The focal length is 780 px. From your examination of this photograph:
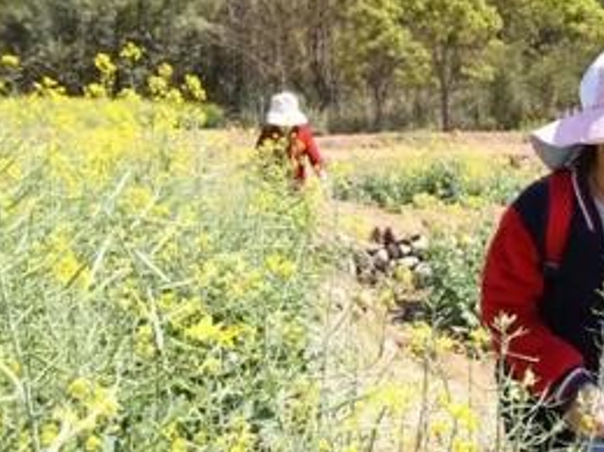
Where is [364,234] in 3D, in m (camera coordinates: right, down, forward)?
(0.55, 0.06, 6.65)

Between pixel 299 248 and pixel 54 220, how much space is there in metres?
0.99

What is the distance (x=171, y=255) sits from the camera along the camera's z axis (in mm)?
2272

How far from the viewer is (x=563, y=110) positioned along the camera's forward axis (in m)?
22.2

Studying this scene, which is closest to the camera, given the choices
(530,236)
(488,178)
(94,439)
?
(94,439)

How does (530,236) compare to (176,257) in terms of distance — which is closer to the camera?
(530,236)

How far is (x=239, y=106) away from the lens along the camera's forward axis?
21.8 m

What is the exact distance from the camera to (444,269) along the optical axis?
5.38 metres

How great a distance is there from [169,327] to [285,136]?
10.8 feet

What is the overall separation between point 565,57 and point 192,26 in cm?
1120

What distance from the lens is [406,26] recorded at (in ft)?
74.1

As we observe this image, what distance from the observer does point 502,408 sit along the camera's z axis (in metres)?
1.55

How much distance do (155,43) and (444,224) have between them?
17.4 meters

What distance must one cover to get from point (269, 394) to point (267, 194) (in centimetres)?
205

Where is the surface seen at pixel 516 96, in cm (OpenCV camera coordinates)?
(637, -384, 2217)

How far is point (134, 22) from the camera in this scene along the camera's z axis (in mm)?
23661

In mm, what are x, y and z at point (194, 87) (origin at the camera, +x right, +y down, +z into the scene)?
(-654, -883, 4998)

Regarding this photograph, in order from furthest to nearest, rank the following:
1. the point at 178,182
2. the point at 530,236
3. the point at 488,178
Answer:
the point at 488,178
the point at 178,182
the point at 530,236

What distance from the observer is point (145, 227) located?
2.33m

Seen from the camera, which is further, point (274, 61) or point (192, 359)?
point (274, 61)

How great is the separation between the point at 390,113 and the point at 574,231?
71.8 ft

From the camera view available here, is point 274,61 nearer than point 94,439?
No

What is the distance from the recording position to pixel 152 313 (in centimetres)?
146
